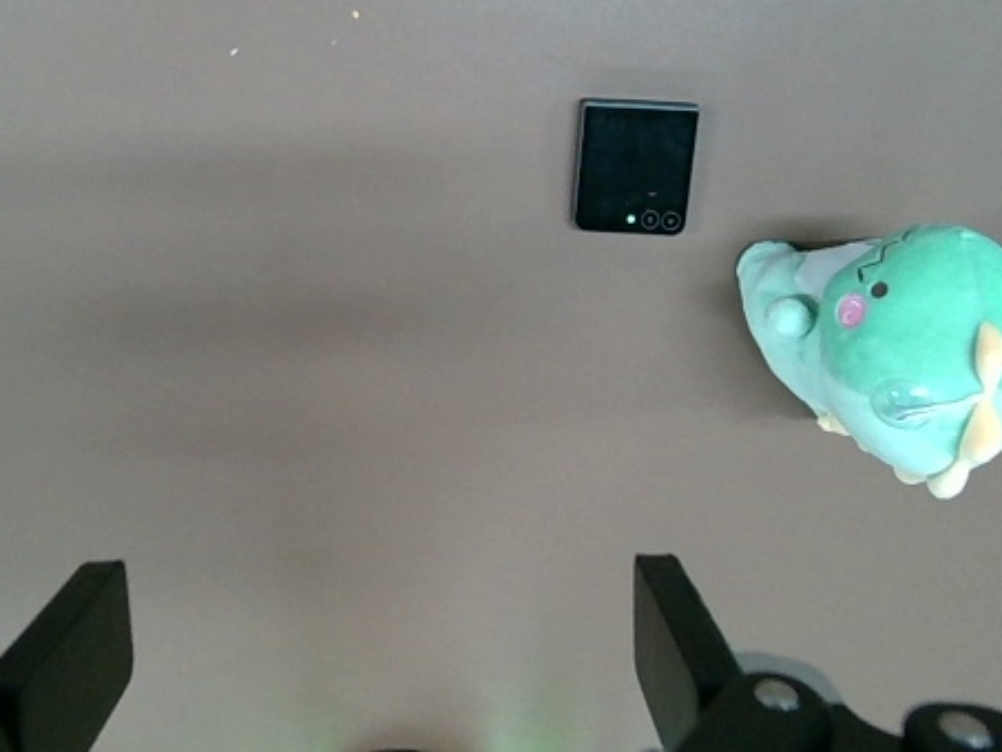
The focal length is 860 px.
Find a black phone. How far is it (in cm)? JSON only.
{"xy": [633, 166], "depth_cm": 53.7}
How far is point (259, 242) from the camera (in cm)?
56.9
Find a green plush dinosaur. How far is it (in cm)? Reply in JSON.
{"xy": [910, 350], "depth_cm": 39.5}
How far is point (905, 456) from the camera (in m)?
0.41
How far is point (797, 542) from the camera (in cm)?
60.6
